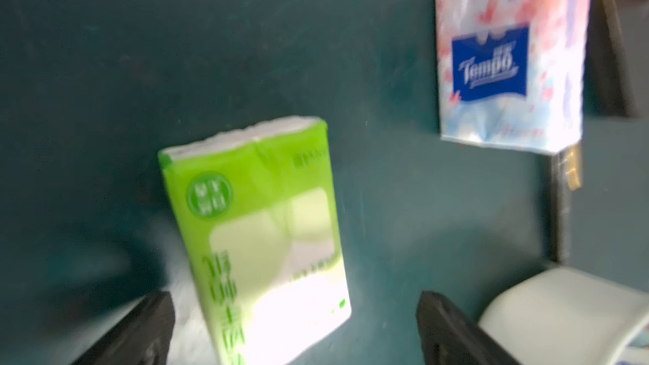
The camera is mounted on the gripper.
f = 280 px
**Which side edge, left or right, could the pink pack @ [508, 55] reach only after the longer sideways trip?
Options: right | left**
left

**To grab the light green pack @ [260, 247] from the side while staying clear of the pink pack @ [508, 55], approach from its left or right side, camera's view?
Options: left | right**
left

